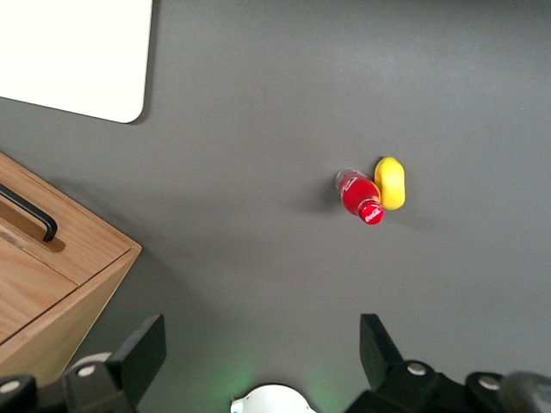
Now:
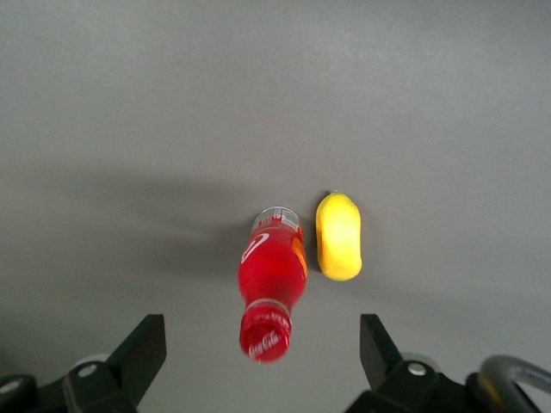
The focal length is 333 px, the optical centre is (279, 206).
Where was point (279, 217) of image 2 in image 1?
[355, 171]
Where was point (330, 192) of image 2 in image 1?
[383, 156]
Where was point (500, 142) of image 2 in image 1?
[488, 122]
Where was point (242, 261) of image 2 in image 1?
[345, 190]
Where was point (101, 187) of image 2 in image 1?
[241, 159]
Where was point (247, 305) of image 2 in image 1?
[356, 205]
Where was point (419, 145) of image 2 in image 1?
[438, 126]
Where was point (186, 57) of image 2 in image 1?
[297, 79]
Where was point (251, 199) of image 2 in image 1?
[334, 163]
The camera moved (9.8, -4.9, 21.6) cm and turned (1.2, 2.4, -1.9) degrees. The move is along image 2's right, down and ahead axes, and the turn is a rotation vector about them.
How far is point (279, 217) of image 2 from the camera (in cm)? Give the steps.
In image 1: (355, 171)
Lens distortion: small
Corrected for the turn = (355, 171) rotated by (-1.2, -2.4, 1.9) degrees = (341, 181)
Parallax in x = 341 - 279 = 62 px
Pixels from centre = 341 - 279 = 62 px
Depth = (focal length * move right - pixels from centre * move ahead) / parallax = (333 * 9.8 - 62 * 21.6) / 62 = (3263.4 - 1339.2) / 62 = 1924.2 / 62 = 31.0 cm
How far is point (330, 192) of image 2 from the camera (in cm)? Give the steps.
In image 1: (383, 156)
Lens distortion: small
Corrected for the turn = (383, 156) rotated by (-1.2, -2.4, 1.9) degrees = (369, 167)
Parallax in x = 369 - 330 = 39 px
Pixels from centre = 369 - 279 = 90 px
Depth = (focal length * move right - pixels from centre * move ahead) / parallax = (333 * 9.8 - 90 * 21.6) / 39 = (3263.4 - 1944) / 39 = 1319.4 / 39 = 33.8 cm
